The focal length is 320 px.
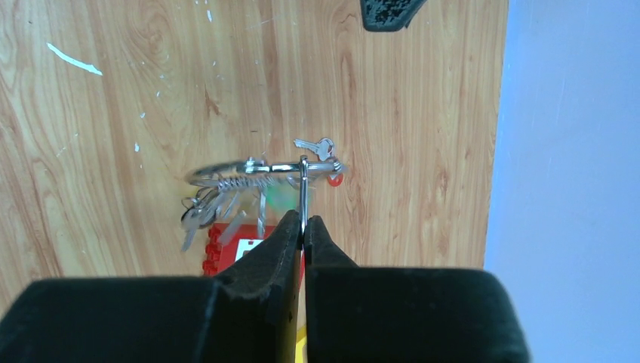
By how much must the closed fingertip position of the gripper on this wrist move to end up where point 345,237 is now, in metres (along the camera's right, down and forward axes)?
(0.042, 0.055, 0.265)

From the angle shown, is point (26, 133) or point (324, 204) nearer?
point (26, 133)

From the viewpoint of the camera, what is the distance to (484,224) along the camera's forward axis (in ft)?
2.029

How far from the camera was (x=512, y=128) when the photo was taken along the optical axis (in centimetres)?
56.2

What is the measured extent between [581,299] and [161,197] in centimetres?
64.8

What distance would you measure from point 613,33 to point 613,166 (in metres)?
0.183

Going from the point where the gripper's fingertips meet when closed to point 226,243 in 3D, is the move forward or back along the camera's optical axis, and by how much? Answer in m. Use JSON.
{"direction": "forward", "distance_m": 0.139}

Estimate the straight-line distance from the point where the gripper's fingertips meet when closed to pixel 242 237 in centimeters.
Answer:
16.4

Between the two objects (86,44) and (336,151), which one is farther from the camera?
(336,151)

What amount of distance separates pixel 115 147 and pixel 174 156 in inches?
1.76

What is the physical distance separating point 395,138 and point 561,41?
312mm

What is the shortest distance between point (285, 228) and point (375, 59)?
1.050 ft

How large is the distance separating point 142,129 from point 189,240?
0.104 m

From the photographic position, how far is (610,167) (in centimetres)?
46.6

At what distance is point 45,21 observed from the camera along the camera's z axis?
216 mm

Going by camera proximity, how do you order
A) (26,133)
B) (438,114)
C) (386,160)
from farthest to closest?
(438,114) → (386,160) → (26,133)

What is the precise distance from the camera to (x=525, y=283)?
0.594 metres

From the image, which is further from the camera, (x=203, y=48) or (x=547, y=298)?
(x=547, y=298)

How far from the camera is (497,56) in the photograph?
1.741 feet

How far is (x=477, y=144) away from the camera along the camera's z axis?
0.548 meters

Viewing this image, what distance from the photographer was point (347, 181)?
0.397m

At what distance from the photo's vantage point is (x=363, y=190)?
16.40 inches

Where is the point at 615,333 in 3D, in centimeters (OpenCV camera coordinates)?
(46.3, 23.8, 49.9)

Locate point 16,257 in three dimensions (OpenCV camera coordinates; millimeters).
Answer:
(-216, 56, 231)

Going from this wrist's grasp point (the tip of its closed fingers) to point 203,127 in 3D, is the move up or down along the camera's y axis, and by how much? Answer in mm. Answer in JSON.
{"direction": "up", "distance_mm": 64}

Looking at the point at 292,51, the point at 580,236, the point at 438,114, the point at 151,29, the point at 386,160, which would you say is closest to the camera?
the point at 151,29

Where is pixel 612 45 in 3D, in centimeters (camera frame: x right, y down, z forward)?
(40.6, -18.3, 44.1)
